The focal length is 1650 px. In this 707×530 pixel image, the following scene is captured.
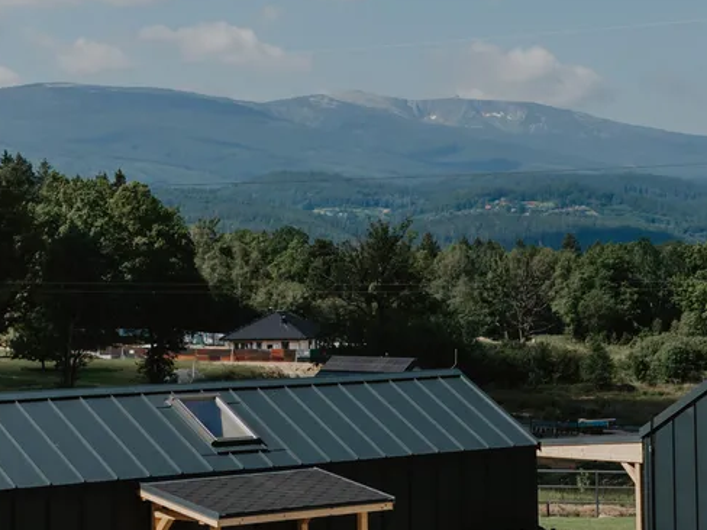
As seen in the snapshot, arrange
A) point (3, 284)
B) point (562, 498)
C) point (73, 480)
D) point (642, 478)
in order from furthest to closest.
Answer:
point (3, 284) → point (562, 498) → point (642, 478) → point (73, 480)

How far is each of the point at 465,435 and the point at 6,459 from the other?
695cm

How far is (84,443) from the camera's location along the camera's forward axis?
22329 millimetres

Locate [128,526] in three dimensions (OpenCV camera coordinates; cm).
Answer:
(-293, 342, 2177)

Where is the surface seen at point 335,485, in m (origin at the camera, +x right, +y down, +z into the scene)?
(-0.24, 2.99, 22.36)

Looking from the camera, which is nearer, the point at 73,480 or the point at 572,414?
the point at 73,480

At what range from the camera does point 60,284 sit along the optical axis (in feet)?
255

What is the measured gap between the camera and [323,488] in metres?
22.2

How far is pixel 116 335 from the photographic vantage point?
3172 inches

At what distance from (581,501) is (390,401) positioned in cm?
2135

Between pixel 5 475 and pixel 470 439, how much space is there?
23.3 feet

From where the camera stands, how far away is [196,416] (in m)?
23.7

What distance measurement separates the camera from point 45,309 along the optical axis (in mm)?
75710

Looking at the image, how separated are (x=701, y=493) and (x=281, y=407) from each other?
7.38 m

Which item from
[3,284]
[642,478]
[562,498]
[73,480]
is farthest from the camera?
[3,284]

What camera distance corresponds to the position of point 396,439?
24.3 m

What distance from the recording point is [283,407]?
24.6 m

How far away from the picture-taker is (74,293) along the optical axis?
7796cm

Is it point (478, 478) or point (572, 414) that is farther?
point (572, 414)

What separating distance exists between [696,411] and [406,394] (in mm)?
5197

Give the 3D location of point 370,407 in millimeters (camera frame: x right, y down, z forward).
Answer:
(255, 2169, 25054)

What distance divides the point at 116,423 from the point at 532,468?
20.9 feet

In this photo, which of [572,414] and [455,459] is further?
[572,414]
